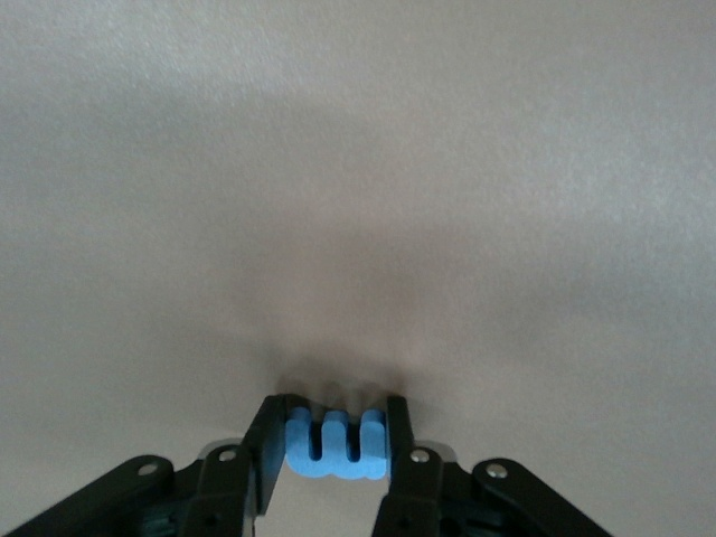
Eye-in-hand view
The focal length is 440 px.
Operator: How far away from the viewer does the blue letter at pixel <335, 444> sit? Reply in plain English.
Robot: The blue letter at pixel <335, 444> lies at roughly 148 mm from the camera.
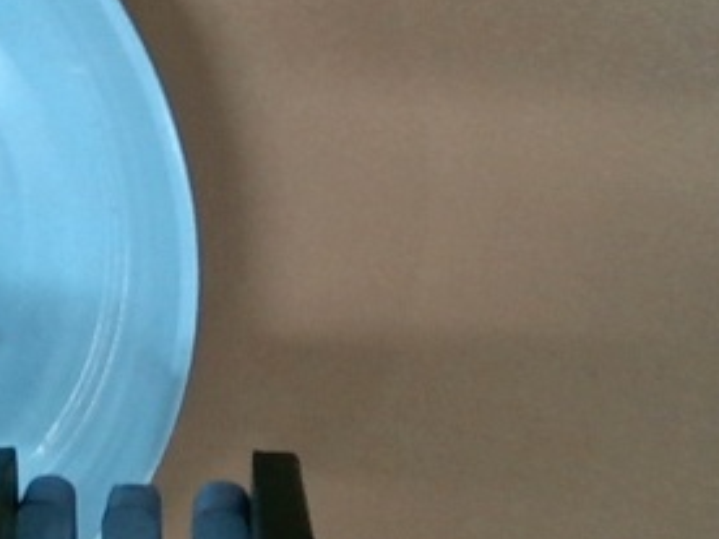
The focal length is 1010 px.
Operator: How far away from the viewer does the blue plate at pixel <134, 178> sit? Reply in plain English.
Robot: The blue plate at pixel <134, 178> lies at roughly 191 mm from the camera.
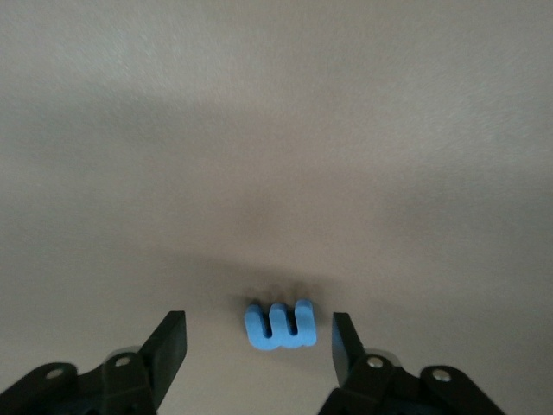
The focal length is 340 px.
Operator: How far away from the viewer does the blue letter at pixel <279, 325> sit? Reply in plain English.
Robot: The blue letter at pixel <279, 325> lies at roughly 170 mm from the camera.
